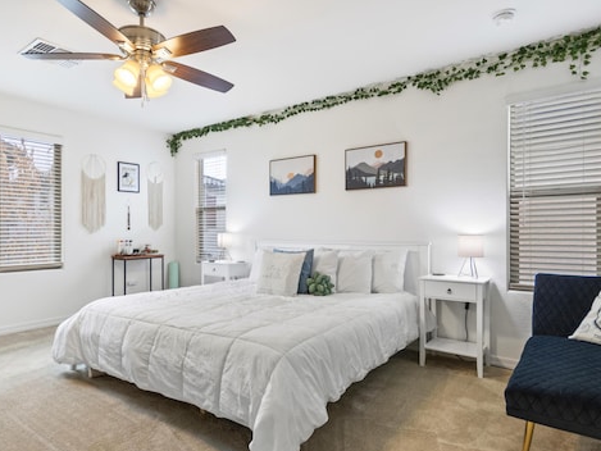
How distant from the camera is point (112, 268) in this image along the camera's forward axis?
5.18m

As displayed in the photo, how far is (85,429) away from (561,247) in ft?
11.9

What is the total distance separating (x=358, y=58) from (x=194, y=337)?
2670mm

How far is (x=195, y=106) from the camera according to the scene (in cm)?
472

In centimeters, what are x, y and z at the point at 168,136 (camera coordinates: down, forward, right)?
(-135, 594, -201)

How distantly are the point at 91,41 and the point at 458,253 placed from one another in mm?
3430

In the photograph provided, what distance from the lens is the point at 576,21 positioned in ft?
9.91

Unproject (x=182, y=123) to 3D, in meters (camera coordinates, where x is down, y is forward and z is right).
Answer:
(-1.40, 5.43, -1.64)

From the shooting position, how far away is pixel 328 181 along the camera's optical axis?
4.50 metres

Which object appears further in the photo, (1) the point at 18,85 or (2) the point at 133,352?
(1) the point at 18,85

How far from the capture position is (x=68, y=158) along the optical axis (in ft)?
15.5

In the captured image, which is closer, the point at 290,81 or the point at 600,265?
the point at 600,265

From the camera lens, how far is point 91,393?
2679 mm

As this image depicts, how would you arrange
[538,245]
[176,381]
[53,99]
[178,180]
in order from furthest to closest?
[178,180]
[53,99]
[538,245]
[176,381]

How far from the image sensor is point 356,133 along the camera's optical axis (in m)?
4.30

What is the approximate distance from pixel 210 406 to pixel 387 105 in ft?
10.6

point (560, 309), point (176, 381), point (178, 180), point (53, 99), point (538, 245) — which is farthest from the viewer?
point (178, 180)

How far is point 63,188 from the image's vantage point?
4673mm

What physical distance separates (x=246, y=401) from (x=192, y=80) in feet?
7.17

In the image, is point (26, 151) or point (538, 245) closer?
point (538, 245)

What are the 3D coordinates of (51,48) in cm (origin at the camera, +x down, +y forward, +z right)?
(-141, 307, -198)

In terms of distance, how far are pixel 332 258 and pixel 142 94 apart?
84.5 inches

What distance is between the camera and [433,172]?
152 inches
